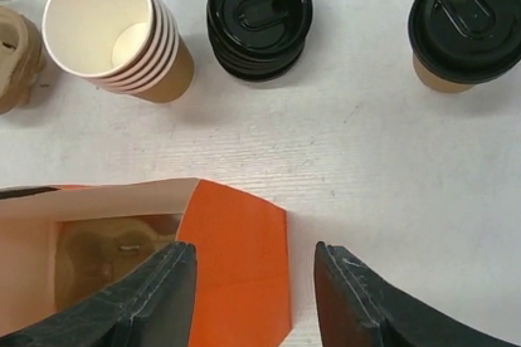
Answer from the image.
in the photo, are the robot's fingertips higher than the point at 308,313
Yes.
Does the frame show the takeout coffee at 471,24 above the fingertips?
Yes.
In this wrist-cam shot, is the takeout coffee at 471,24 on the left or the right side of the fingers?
Right.
